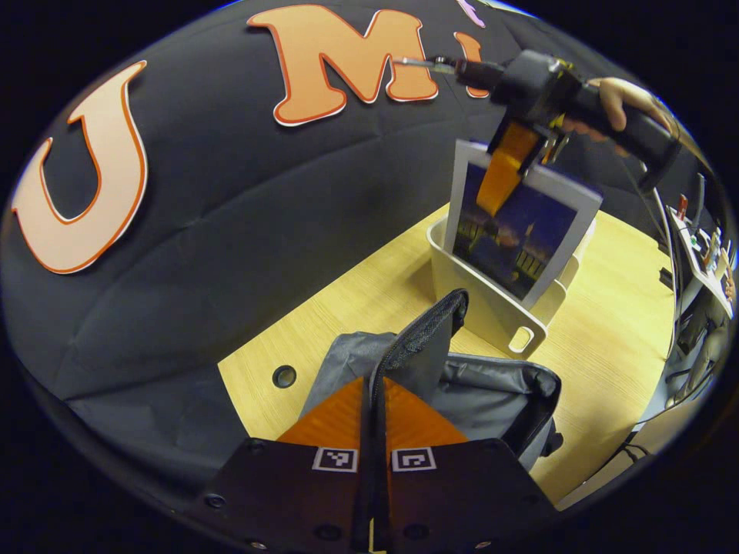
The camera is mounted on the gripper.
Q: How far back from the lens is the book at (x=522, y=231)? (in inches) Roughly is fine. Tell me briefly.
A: The book at (x=522, y=231) has a depth from the camera of 9 in.
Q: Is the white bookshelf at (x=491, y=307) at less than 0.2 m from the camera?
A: no
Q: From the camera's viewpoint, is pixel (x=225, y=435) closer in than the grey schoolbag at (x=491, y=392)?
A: no
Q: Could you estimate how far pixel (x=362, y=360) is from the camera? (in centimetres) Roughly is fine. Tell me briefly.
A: In this image, the depth of pixel (x=362, y=360) is roughly 40 cm.
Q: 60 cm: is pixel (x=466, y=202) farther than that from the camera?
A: no
